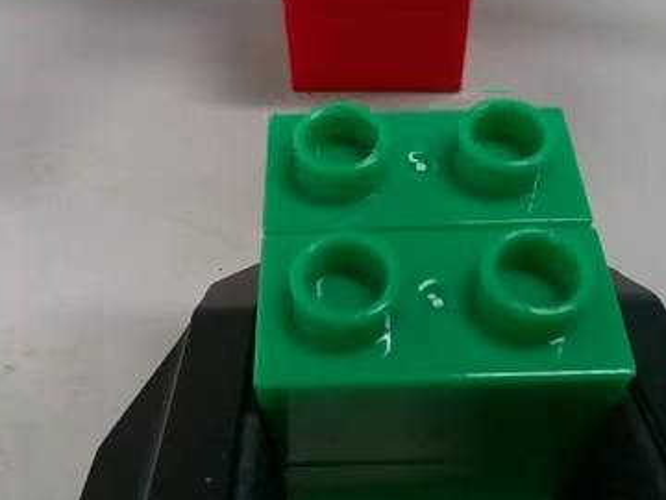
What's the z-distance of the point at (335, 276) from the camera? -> 7 cm
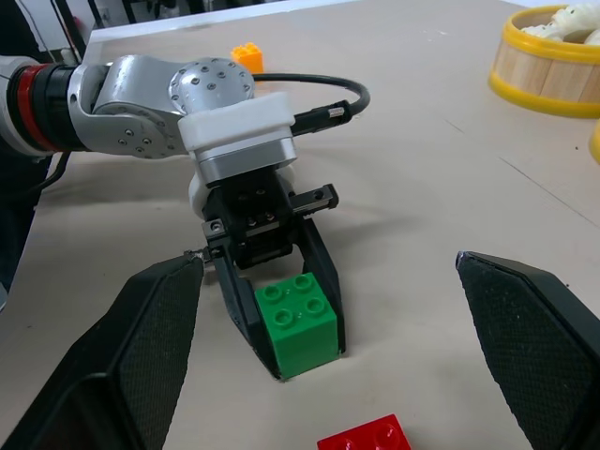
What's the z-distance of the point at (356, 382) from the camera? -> 18 cm
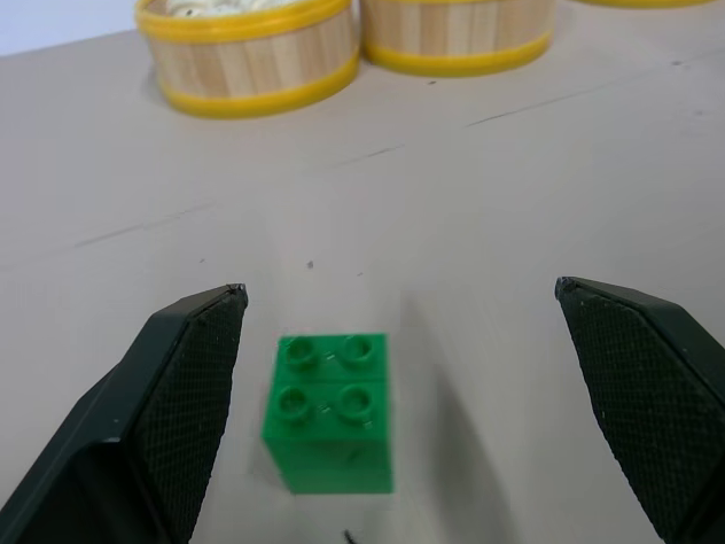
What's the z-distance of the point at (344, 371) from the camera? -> 12 cm
